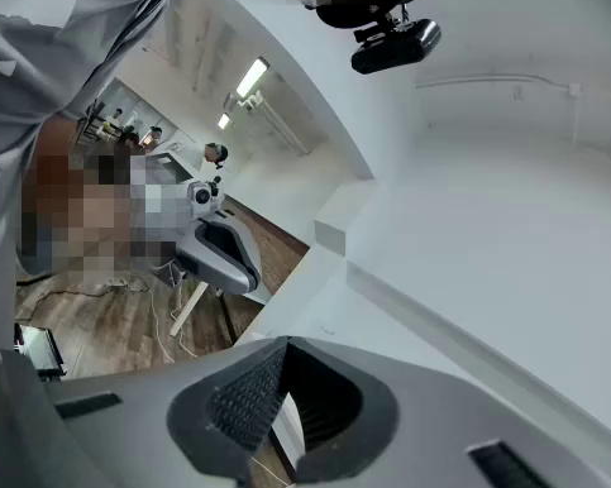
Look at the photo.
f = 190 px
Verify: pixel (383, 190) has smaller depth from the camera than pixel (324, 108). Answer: no
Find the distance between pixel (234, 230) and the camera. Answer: The picture puts pixel (234, 230) at a depth of 0.22 m.
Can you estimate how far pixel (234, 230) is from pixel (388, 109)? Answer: The actual distance between pixel (388, 109) and pixel (234, 230) is close to 1.63 m.
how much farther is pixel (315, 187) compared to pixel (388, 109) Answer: Seen from the camera, pixel (315, 187) lies further off than pixel (388, 109) by about 1.16 m.
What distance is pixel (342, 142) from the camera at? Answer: The picture puts pixel (342, 142) at a depth of 1.27 m.
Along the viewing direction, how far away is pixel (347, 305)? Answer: Measured from the camera, pixel (347, 305) is 1.38 m away.
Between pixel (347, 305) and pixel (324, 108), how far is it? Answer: The distance from pixel (324, 108) to pixel (347, 305) is 1.36 m.
